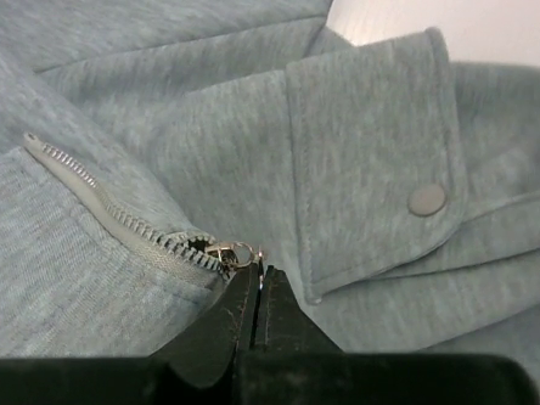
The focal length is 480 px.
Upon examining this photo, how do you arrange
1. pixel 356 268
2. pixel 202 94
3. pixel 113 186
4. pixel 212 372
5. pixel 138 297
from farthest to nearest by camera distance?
pixel 202 94, pixel 356 268, pixel 113 186, pixel 138 297, pixel 212 372

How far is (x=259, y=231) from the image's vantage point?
0.672 ft

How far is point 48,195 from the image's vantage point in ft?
0.54

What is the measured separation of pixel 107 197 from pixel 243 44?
126 mm

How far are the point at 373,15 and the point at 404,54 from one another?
0.314ft

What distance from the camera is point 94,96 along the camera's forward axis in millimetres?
243

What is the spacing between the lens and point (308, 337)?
0.09 meters

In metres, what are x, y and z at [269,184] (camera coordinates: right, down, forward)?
(0.000, -0.008, 0.205)

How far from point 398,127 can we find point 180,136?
0.314 ft

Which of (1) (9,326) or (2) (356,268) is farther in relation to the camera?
(2) (356,268)

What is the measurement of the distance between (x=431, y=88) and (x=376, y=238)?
0.07 m

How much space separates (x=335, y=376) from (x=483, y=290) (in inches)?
6.82

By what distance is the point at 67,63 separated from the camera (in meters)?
0.24

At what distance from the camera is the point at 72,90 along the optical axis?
241 mm

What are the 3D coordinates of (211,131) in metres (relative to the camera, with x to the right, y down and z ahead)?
(-0.026, -0.031, 0.211)

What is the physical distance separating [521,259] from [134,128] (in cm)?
18.4

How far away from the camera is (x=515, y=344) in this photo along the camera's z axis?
0.20 meters

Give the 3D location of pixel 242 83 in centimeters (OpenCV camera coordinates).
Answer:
(-1.2, -5.4, 21.9)

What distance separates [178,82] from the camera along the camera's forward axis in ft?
0.80

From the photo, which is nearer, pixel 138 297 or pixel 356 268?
pixel 138 297

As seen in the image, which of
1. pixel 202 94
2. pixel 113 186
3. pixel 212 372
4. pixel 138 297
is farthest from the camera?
pixel 202 94

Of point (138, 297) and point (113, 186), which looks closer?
point (138, 297)

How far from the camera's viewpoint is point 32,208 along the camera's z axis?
0.16 meters
